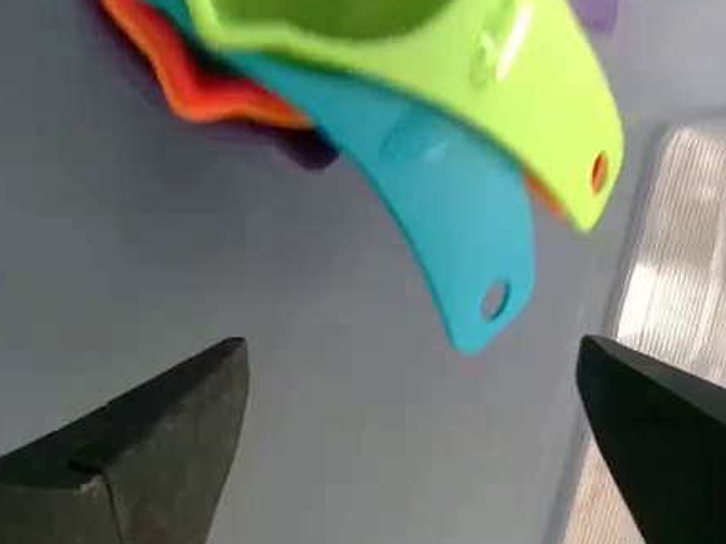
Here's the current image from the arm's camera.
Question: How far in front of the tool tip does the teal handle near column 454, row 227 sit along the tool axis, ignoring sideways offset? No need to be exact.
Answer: Around 1 centimetre.

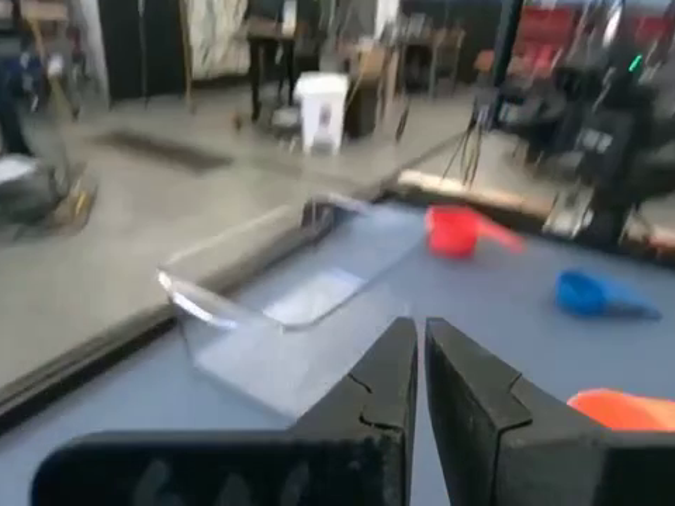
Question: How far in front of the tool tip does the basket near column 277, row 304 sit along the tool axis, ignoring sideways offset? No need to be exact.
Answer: Around 38 centimetres.

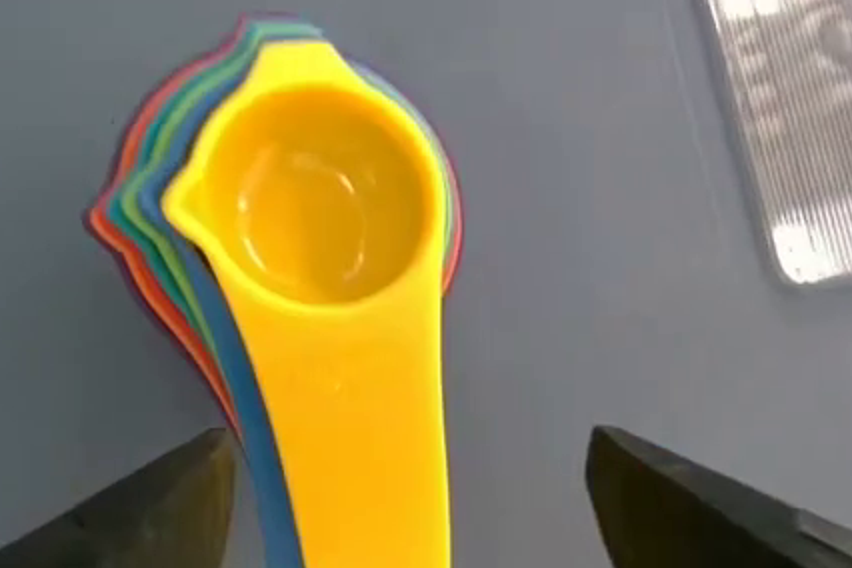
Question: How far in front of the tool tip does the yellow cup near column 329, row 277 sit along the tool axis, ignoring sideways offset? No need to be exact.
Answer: Around 4 centimetres.

